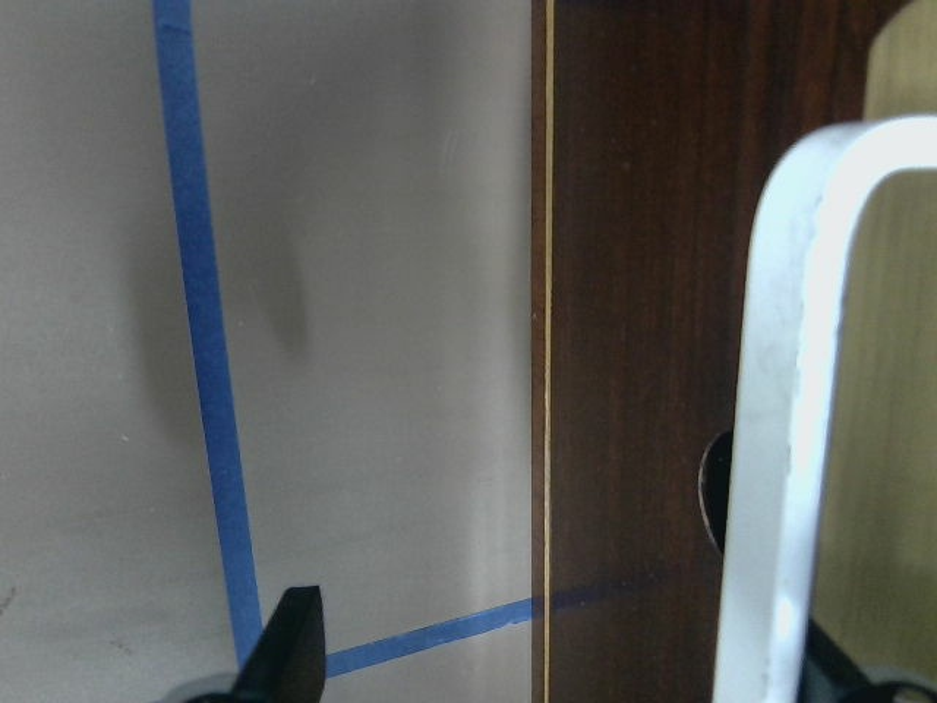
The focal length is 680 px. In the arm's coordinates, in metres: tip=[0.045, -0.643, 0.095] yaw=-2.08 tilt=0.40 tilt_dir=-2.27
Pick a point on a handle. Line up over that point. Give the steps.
Handle: at (789, 410)
Going straight down, the gripper lands at: (401, 464)
Gap right in the image ≈ 0.020 m
Gap up in the image ≈ 0.057 m
Image right, in the arm's axes = (cos(yaw), sin(yaw)) = (cos(-2.08), sin(-2.08)) = (-0.487, -0.873)
Image up, in the arm's axes = (-sin(yaw), cos(yaw)) = (0.873, -0.487)
Move = gap right * image right + gap up * image up = 0.020 * (-0.487, -0.873) + 0.057 * (0.873, -0.487) = (0.040, -0.045) m
New position = tip + move = (0.045, -0.643) + (0.040, -0.045) = (0.085, -0.688) m
Distance to move = sqrt(0.040^2 + (-0.045)^2) = 0.060 m
Lined up before the move (within 0.02 m)? 0.060 >= 0.02, so no
